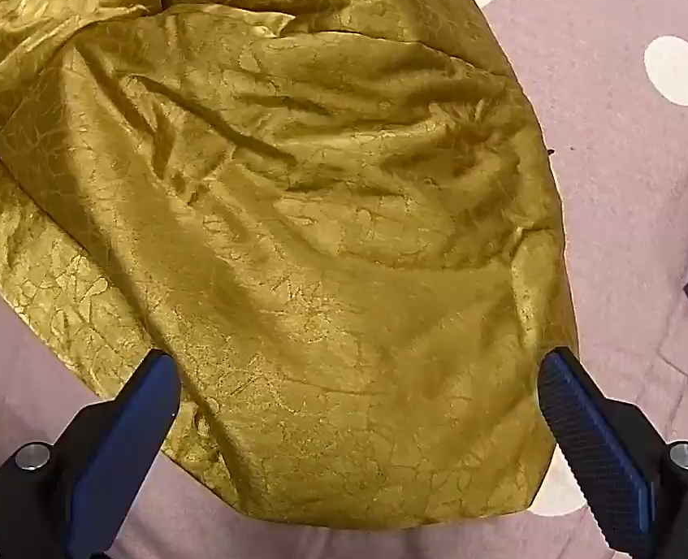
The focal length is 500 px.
Operator: Say the depth of pixel (394, 496). (Unit: cm) Roughly is fine. Format: JSON
Robot: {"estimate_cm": 26}
Operator: Locate the shiny gold crinkle-patterned garment and estimate the distance from the camera (cm). Format: JSON
Robot: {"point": [246, 177], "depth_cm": 30}
Operator: Calculate the distance from pixel (430, 60) to pixel (242, 159). (Unit: cm) Roughly is fine. Format: JSON
Robot: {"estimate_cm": 13}
